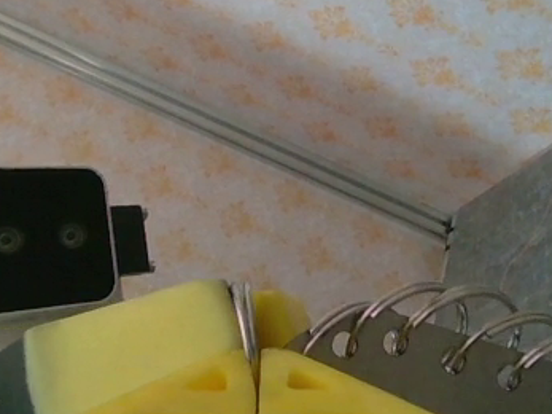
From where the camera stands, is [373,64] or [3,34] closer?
[373,64]

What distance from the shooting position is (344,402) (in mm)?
76

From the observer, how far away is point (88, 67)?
883 mm

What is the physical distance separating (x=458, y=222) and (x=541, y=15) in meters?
0.366

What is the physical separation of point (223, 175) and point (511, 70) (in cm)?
43.0

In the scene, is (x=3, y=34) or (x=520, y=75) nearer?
(x=520, y=75)

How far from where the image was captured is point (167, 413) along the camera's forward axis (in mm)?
74

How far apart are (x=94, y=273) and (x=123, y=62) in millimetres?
753

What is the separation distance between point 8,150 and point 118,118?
0.156 m

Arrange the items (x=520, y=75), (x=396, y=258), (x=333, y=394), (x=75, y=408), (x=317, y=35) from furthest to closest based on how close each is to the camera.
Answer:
(x=396, y=258)
(x=317, y=35)
(x=520, y=75)
(x=75, y=408)
(x=333, y=394)

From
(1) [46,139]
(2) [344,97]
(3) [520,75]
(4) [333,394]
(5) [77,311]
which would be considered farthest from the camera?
(1) [46,139]

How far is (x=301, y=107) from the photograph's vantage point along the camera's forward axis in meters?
0.831

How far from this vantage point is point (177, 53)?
0.815 m

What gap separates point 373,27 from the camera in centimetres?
65.0

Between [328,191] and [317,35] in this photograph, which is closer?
[317,35]

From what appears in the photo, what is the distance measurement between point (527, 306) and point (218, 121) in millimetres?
487

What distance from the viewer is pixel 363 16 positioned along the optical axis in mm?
640

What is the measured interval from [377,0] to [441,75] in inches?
4.81

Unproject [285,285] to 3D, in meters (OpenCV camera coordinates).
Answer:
(0.013, 0.108, 0.878)

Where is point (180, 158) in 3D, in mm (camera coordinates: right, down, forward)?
(-139, -71, 898)

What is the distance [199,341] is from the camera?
102 mm

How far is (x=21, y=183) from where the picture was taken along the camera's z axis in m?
0.178

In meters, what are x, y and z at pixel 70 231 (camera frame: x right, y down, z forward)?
(-0.060, 0.007, 0.182)
